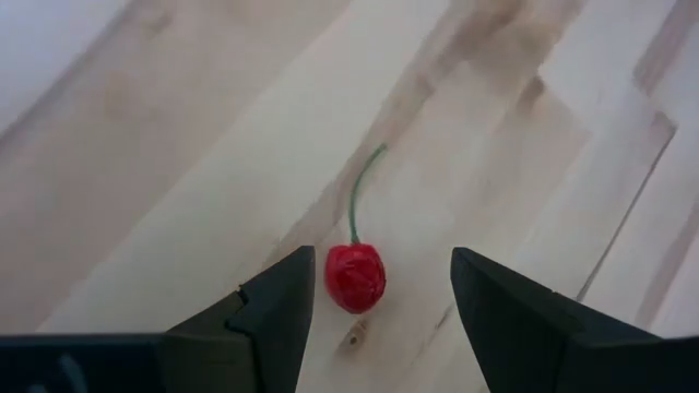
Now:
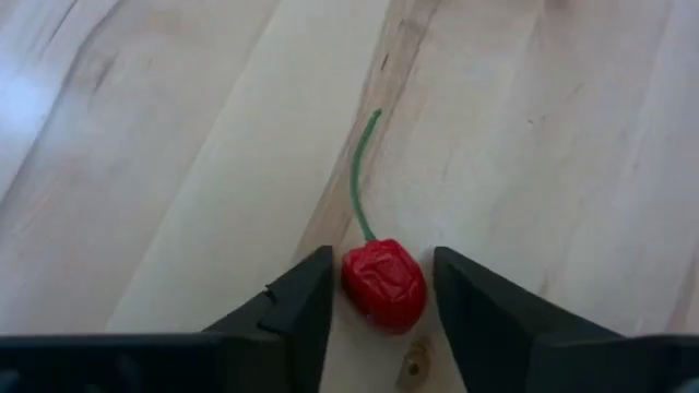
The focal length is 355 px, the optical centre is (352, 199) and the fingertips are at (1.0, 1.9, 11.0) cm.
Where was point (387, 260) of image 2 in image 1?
[364, 260]
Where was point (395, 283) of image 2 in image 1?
[366, 278]
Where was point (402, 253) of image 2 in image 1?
[375, 257]
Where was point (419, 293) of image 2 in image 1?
[380, 287]
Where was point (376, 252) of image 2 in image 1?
[357, 252]
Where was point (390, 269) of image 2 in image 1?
[365, 267]
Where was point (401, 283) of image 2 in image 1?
[370, 278]
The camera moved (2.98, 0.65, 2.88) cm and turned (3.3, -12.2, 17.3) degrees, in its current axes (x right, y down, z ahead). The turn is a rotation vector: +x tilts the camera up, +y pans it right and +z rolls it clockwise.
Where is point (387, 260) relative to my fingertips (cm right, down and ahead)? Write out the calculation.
In image 1: (364, 260)
Lens distortion: small
With the camera's turn undone = (364, 260) rotated by (-3.3, 12.2, -17.3) degrees = (463, 265)
Shift in x = 463 - 387 = 76 px
Pixels from centre = 463 - 352 = 111 px
Depth = (focal length * move right - pixels from centre * move ahead) / shift = (355 * 2.98 - 111 * 2.88) / 76 = (1057.9 - 319.68) / 76 = 738.22 / 76 = 9.7 cm
Right of the camera = (x - centre x) * depth / focal length = (387 - 352) * 9.7 / 355 = 1.0 cm
Down from the camera = (y - centre y) * depth / focal length = (260 - 199) * 9.7 / 355 = 1.7 cm
From the fingertips = (right, down, depth) - fingertips = (1.0, 1.7, 9.7) - (1.0, 1.9, 11.0) = (0.0, -0.2, -1.3) cm
Between the fingers? yes
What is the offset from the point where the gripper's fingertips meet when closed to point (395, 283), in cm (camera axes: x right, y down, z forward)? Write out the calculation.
In image 1: (366, 278)
Lens distortion: small
With the camera's turn undone = (366, 278) rotated by (-3.3, 12.2, -17.3) degrees = (471, 283)
Shift in x = 471 - 395 = 76 px
Pixels from centre = 471 - 352 = 119 px
Depth = (focal length * move right - pixels from centre * move ahead) / shift = (355 * 2.98 - 119 * 2.88) / 76 = (1057.9 - 342.72) / 76 = 715.18 / 76 = 9.4 cm
Right of the camera = (x - centre x) * depth / focal length = (395 - 352) * 9.4 / 355 = 1.1 cm
Down from the camera = (y - centre y) * depth / focal length = (283 - 199) * 9.4 / 355 = 2.2 cm
From the fingertips = (right, down, depth) - fingertips = (1.1, 2.2, 9.4) - (1.0, 1.9, 11.0) = (0.1, 0.3, -1.6) cm
Between the fingers? yes
